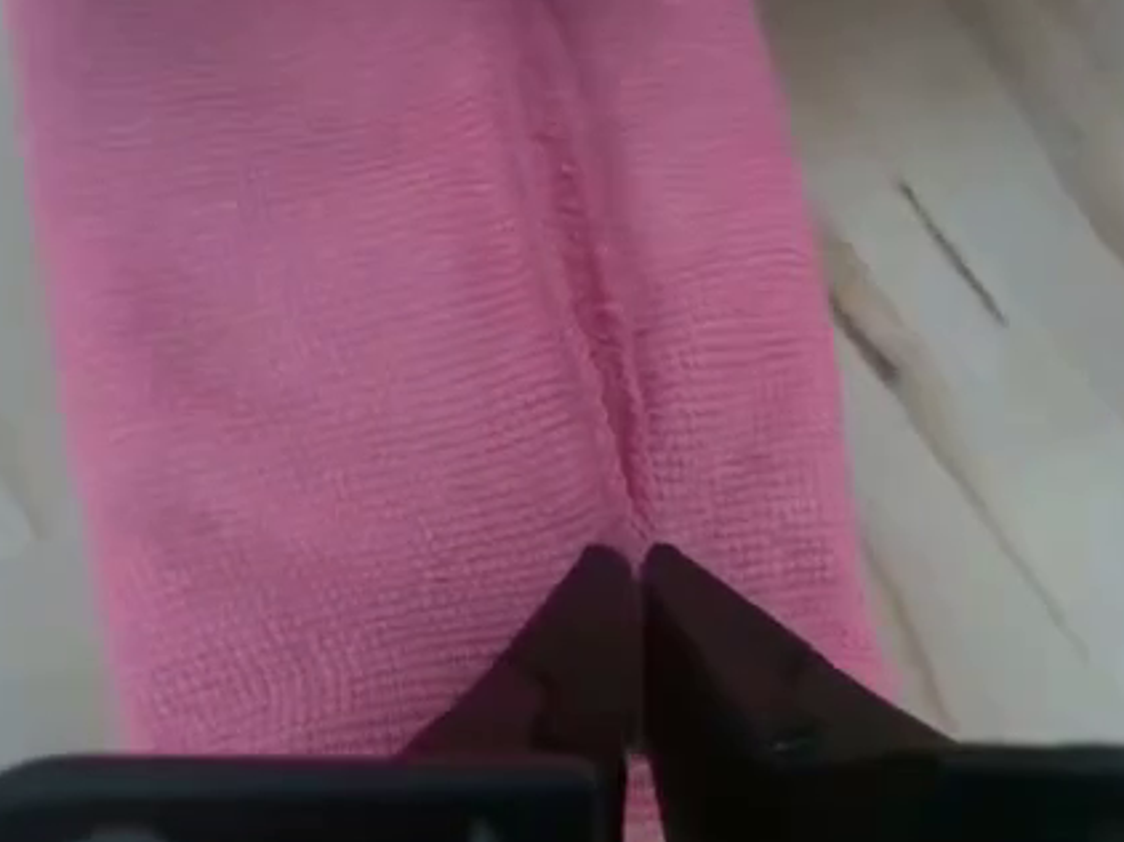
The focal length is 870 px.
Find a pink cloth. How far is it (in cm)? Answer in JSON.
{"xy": [438, 299], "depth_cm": 12.6}
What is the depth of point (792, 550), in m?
0.118
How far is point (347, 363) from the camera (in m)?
0.125
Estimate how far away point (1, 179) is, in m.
0.142
